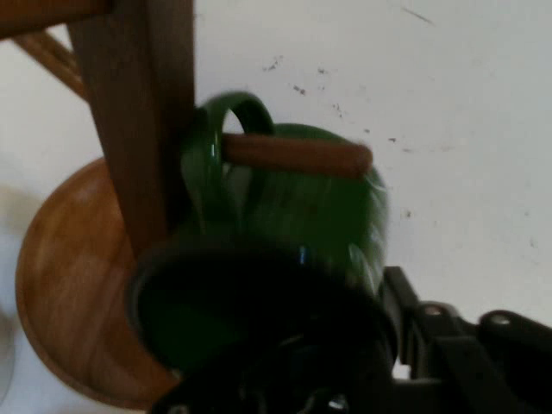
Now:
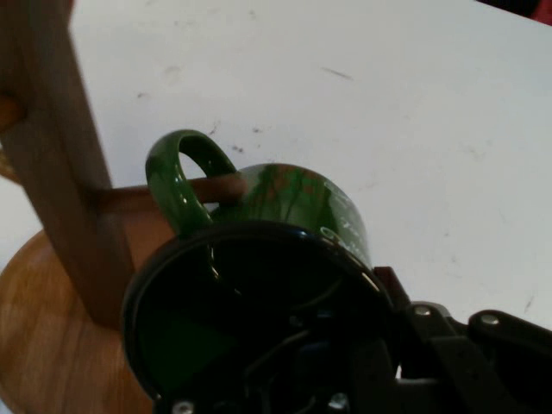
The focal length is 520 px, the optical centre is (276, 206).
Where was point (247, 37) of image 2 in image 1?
out of view
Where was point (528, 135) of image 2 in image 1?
out of view
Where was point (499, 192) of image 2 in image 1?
out of view
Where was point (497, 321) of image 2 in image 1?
on the gripper
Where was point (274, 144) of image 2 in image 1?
[341, 89]
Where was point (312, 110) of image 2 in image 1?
[387, 55]
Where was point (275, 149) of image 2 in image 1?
[342, 95]
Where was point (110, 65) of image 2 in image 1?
out of view
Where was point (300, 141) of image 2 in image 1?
[371, 88]
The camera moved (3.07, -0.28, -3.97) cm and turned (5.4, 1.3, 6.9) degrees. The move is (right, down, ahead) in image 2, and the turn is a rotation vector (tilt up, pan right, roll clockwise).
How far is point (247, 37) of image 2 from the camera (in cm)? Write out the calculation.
Match in image 1: out of view, so can't triangulate
Depth by eye ≈ 47.9 cm
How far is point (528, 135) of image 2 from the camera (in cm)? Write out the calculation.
Match in image 1: out of view, so can't triangulate
Depth by eye ≈ 43.9 cm
